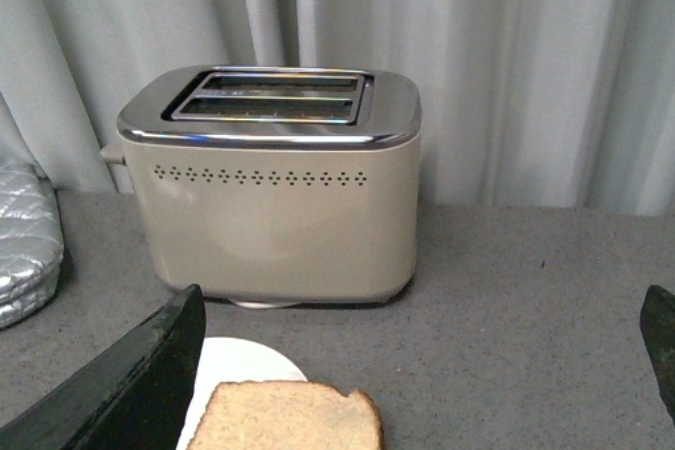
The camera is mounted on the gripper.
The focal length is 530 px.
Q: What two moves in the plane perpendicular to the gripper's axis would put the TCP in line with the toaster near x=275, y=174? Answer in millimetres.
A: left: 81 millimetres, down: 132 millimetres
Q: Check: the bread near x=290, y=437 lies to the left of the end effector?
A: yep
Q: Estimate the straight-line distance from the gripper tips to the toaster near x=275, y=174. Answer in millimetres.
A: 321 millimetres
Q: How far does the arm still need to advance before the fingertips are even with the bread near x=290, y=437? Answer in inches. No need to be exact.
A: 6 inches
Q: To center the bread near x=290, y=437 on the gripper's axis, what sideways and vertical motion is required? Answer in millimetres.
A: left: 61 millimetres, down: 255 millimetres
